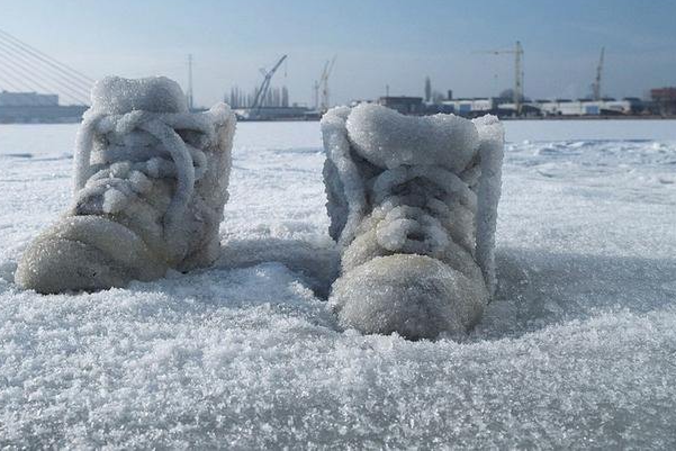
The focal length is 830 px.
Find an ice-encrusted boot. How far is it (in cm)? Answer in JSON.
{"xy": [412, 218], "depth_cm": 63.4}
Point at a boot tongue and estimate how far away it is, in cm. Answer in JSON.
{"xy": [411, 138], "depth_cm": 68.3}
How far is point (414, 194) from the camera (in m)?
0.67
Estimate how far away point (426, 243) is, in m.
0.60
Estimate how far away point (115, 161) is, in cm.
73.1
